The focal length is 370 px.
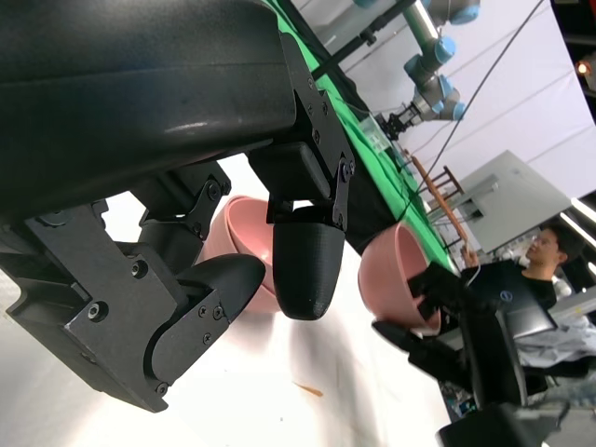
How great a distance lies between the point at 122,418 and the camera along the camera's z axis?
0.200 metres

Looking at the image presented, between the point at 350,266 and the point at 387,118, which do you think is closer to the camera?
the point at 350,266

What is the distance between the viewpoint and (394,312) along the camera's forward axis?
321 mm

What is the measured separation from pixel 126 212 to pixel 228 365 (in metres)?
0.145

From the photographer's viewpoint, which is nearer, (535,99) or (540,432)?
(540,432)

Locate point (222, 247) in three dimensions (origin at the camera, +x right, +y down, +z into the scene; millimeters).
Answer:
(-67, 20, 308)

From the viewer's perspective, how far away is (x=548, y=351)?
6.036ft

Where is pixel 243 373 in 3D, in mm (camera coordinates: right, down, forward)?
(-48, 122, 298)

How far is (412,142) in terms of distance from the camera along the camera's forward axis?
2.249 metres

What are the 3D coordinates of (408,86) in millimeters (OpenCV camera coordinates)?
(600, -784, 2099)

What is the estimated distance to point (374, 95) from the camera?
84.08 inches

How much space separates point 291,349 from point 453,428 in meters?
0.159

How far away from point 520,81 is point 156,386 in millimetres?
2609

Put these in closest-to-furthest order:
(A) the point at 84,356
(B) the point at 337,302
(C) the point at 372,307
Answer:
(A) the point at 84,356, (C) the point at 372,307, (B) the point at 337,302

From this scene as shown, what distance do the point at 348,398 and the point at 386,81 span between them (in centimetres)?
200.7

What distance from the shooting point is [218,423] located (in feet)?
0.821

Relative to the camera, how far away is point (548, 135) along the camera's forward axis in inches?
90.76

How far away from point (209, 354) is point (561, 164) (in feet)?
9.125

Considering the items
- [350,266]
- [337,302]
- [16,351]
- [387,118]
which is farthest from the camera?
[387,118]

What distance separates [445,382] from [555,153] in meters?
2.597

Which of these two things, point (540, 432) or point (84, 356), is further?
point (540, 432)

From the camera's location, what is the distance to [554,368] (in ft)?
6.192

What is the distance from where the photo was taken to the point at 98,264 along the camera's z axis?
7.9 centimetres
